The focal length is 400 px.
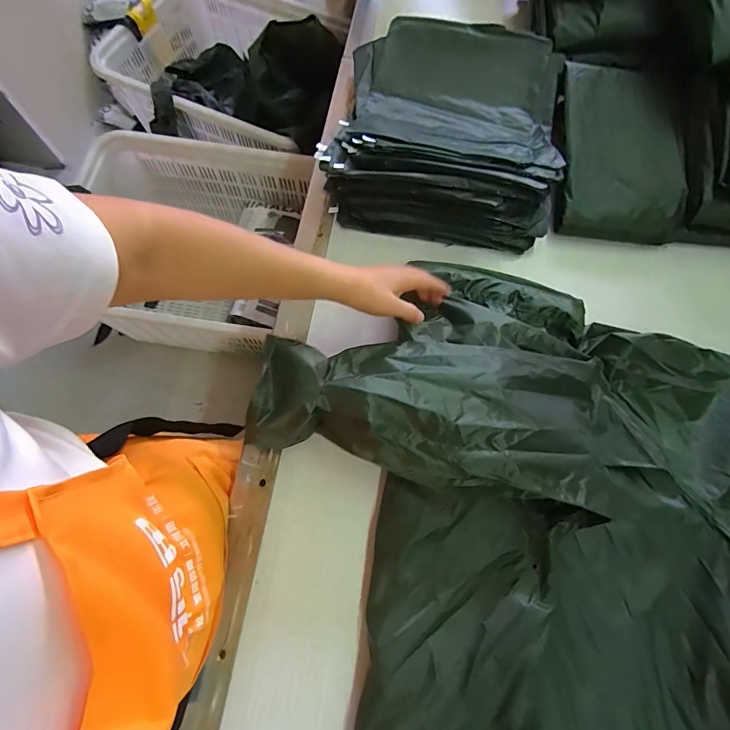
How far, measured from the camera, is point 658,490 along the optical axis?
495mm

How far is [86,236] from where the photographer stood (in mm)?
245

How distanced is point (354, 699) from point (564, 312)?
493 mm

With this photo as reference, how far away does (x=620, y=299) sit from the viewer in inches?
24.27

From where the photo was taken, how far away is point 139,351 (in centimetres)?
141.2

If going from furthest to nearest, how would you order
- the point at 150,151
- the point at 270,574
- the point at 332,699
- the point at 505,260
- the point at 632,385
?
the point at 150,151 > the point at 505,260 > the point at 632,385 > the point at 270,574 > the point at 332,699

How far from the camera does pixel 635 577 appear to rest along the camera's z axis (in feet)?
1.526

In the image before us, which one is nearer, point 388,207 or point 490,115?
point 388,207

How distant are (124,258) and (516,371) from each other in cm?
38.6

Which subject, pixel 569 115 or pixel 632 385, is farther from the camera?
pixel 569 115

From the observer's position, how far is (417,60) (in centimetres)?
68.7

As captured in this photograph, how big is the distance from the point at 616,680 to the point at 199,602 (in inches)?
17.31

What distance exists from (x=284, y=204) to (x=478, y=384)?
1.132 m

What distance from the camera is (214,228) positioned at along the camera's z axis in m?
0.347

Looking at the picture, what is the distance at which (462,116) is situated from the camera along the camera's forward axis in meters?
0.655

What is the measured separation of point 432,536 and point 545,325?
303 mm

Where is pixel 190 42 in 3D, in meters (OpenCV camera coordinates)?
(-0.677, -1.249, 1.569)

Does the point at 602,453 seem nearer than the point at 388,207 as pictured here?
Yes

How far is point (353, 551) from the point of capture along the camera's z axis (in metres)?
0.461

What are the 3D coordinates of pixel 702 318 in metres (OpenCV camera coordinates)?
(0.499, -0.068, 0.599)

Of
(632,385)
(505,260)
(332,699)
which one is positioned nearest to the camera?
(332,699)

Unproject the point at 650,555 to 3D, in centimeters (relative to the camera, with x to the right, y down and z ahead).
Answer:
(33.4, 22.3, 47.3)

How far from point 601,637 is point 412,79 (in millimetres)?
839
